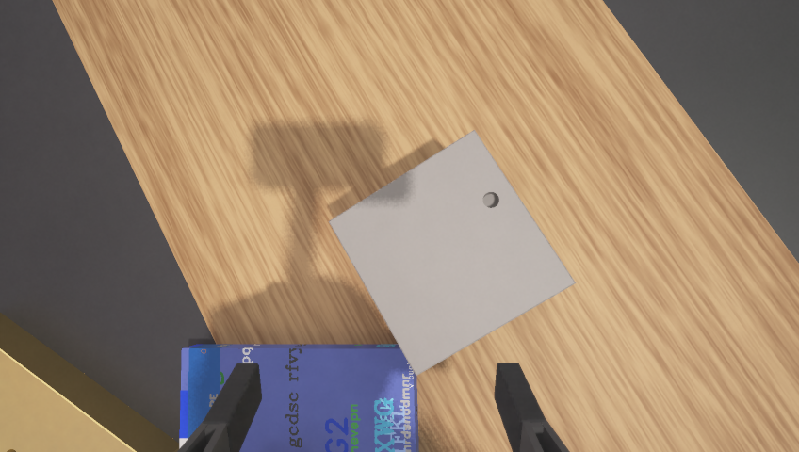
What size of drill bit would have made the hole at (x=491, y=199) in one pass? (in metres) 0.006 m
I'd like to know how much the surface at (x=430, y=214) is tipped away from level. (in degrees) 0°
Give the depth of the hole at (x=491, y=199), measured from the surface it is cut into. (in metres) 0.005 m
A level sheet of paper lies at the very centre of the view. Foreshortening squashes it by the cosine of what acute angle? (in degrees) 11°
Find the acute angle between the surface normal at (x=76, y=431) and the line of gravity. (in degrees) 0°
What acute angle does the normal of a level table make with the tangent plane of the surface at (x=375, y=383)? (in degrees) 90°
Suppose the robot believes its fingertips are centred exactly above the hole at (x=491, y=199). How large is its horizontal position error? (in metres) 0.073 m
